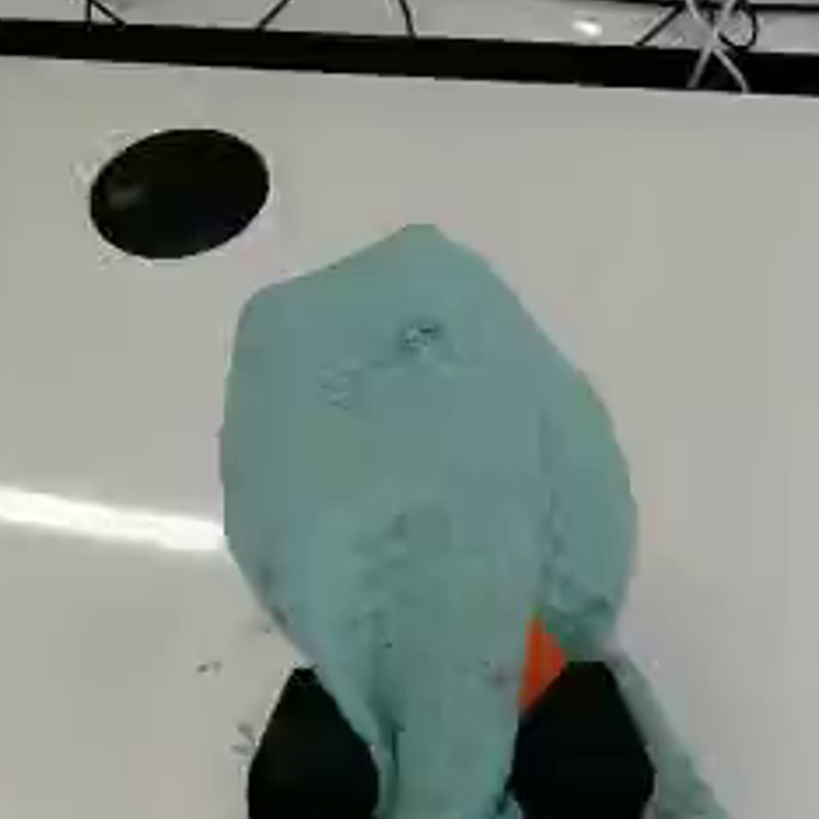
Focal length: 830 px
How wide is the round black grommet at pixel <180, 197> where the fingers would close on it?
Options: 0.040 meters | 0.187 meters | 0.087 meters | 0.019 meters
0.087 meters
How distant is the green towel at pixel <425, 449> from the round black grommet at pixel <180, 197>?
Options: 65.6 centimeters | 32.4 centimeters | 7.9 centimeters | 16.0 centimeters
32.4 centimeters
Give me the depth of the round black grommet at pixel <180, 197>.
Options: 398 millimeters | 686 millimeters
398 millimeters
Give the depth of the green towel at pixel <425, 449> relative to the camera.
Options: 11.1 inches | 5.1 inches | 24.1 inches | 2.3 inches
5.1 inches
